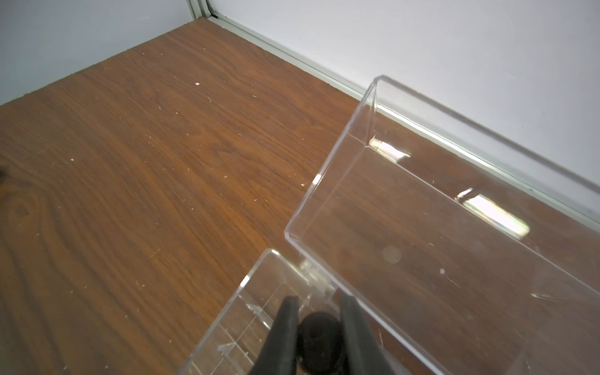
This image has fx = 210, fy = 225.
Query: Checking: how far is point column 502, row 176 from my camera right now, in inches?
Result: About 11.4 in from the camera.
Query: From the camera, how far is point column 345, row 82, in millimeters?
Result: Close to 369 mm.
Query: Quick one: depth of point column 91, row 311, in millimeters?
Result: Maybe 182 mm.
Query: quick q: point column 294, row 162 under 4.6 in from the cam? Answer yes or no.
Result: no
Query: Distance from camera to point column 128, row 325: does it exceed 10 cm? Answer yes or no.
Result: yes
